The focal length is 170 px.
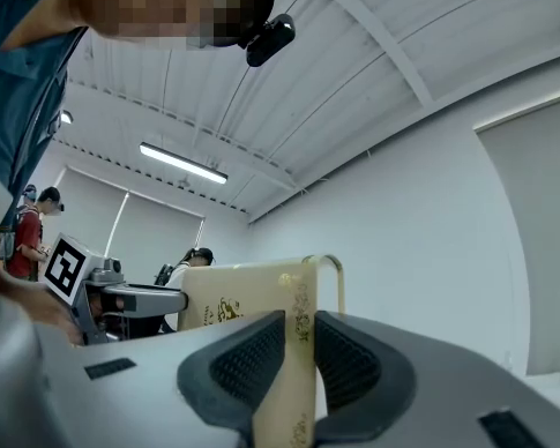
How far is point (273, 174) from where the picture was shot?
7.454 feet

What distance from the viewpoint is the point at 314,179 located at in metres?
2.102

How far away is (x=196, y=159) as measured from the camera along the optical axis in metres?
2.399

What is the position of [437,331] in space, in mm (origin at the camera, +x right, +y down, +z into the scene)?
(868, 617, 651)

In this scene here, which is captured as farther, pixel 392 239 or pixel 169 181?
pixel 169 181

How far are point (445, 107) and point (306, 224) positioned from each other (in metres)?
1.877

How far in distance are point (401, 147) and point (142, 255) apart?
419.4 centimetres

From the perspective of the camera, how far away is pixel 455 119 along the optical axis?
0.837 metres

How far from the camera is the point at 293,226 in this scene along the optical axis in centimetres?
239.7

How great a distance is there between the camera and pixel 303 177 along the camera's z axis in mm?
2239

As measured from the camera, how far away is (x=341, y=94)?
4.009 feet

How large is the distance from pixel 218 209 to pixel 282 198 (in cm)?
169.5

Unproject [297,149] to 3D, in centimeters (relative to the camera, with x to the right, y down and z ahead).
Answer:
(18.6, -86.5, 194.7)

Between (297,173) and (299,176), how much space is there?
57 millimetres

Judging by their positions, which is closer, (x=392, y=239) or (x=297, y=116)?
(x=392, y=239)

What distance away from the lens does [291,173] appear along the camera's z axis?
2.383m

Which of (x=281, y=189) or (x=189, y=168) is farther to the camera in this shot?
(x=281, y=189)

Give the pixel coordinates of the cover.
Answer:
(286, 382)
